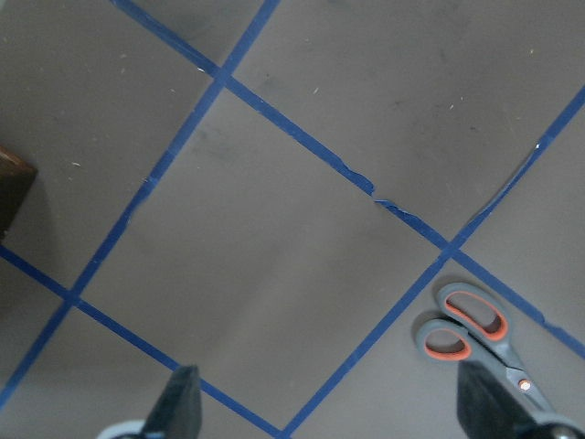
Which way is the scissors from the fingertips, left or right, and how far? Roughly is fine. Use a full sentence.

Centering the tool tip on the scissors calls for a sideways translation of 6 inches right.

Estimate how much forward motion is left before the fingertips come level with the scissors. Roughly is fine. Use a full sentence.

The gripper's remaining advance to be level with the scissors is 9 inches.

